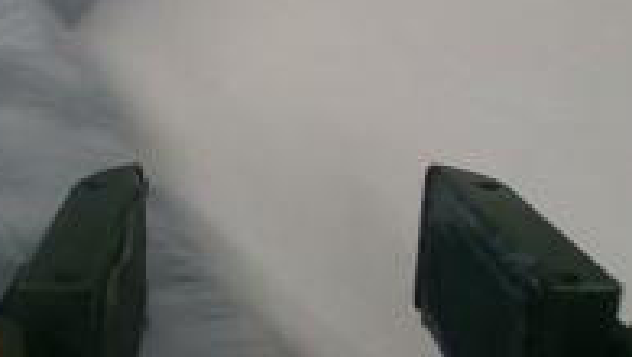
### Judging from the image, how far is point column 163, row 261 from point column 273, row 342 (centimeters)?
2.6

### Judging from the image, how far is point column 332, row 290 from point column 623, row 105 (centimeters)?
8.5

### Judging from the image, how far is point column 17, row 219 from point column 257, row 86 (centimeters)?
6.6

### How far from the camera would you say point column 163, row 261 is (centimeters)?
12.4

